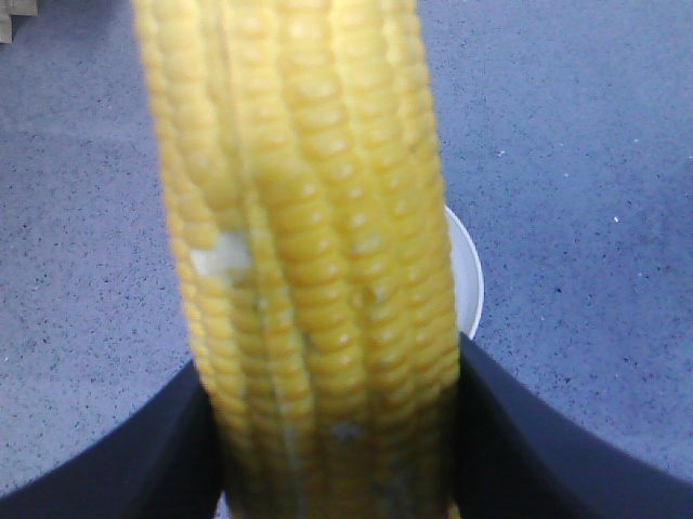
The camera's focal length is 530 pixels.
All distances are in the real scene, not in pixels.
the spot at pixel (36, 461)–the spot at pixel (344, 224) distance	39 cm
the spot at pixel (471, 264)–the spot at pixel (302, 422) distance	34 cm
the spot at pixel (192, 242)–the spot at pixel (425, 332) distance	4 cm
